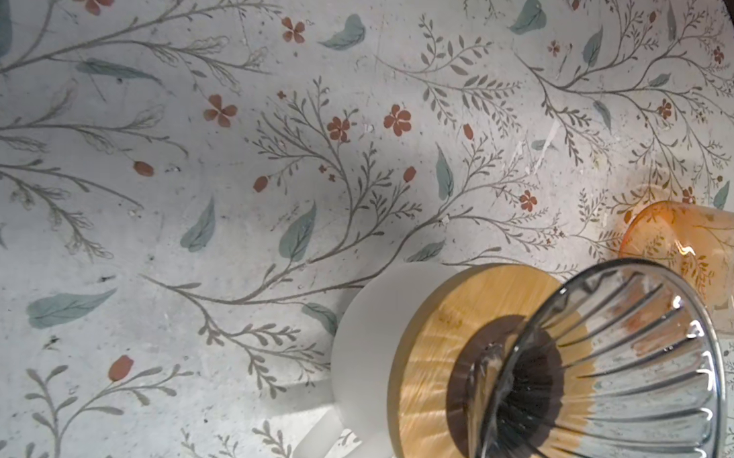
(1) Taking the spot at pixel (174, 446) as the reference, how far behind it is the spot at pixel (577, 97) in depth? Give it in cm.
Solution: 8.9
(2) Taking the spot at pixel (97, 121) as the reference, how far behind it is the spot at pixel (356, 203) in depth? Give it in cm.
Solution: 3.9
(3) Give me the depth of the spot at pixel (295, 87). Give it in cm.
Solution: 24.9
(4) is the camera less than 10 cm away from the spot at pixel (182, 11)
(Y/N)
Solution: N
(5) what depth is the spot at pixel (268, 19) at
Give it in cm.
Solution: 24.5
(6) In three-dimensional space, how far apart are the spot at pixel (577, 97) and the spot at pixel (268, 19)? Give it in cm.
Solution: 21.3
